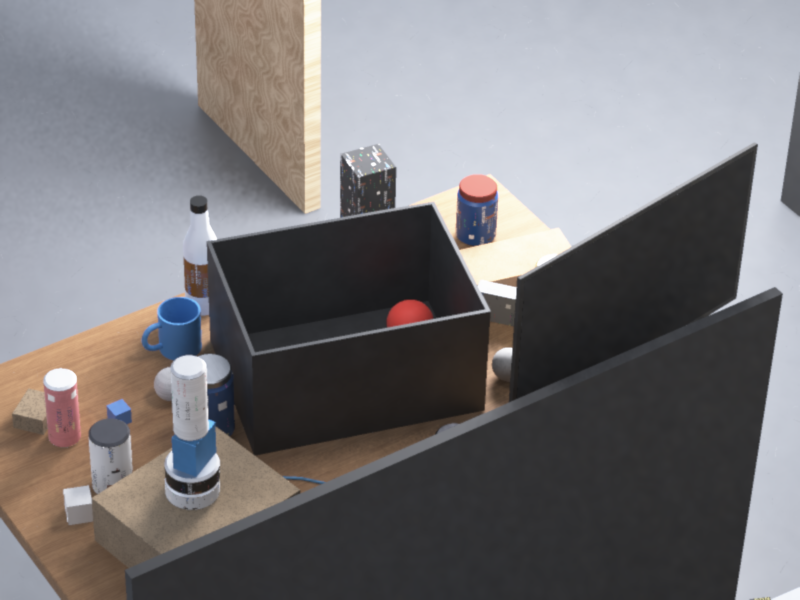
Q: Which is at less depth: the box at (x=194, y=452) or the jar at (x=477, y=210)?
(A) the box (B) the jar
A: A
Q: Is the bottle at (x=197, y=253) located more distant from the camera compared to the spot at (x=569, y=156)?
(A) Yes (B) No
A: B
Q: how far away is the can at (x=109, y=453) from the camera in this shot
(A) 7.6ft (B) 13.2ft
A: B
Q: Depth reading at the spot at (x=215, y=403)?
(A) 13.6ft (B) 9.0ft (C) 20.5ft
A: A
Q: What is the distance between the camera and the spot at (x=304, y=315)?
(A) 14.5ft (B) 67.8ft (C) 6.7ft (D) 31.4ft
A: A
